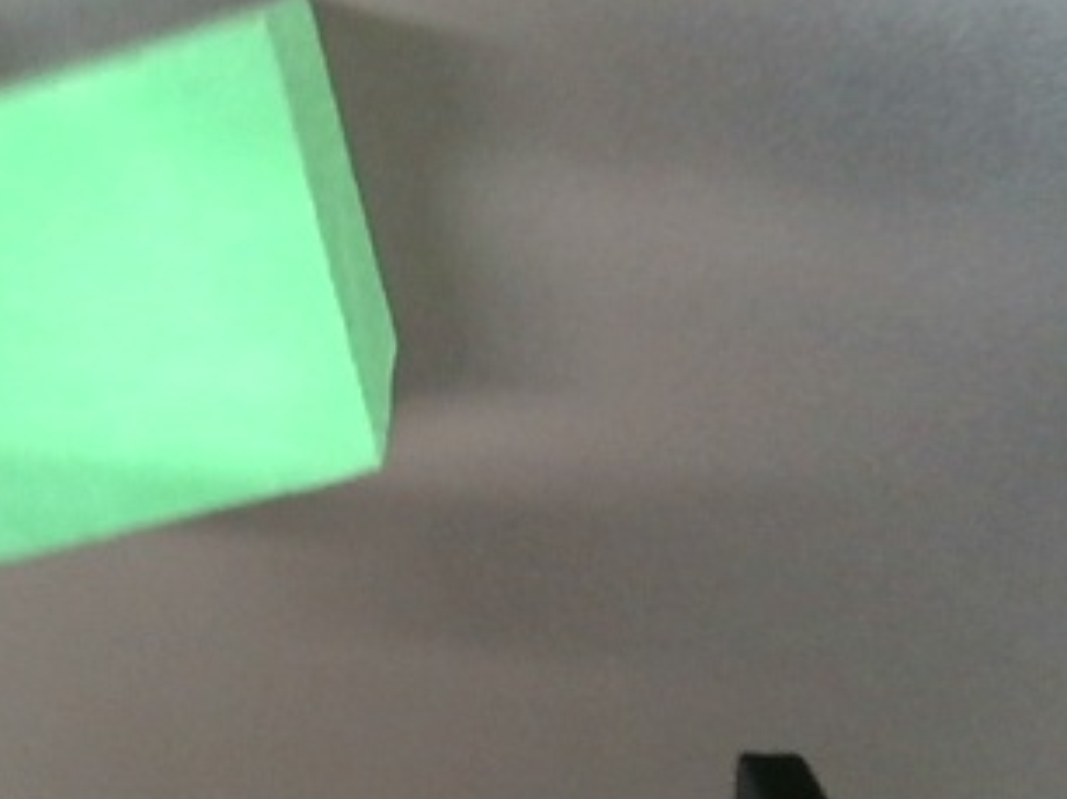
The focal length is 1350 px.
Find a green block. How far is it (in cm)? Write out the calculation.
Location: (109, 255)
Edge pixels: (60, 74), (194, 516)
Size in pixels = √((194 − 60)² + (516 − 74)²) = 462 px
Real size ≈ 6.0 cm
Depth = focal length × real size / size in pixels = 1350 × 6.0 / 462 = 17.5 cm
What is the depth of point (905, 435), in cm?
24.4
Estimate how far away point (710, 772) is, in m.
0.263
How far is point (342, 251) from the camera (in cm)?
18.7
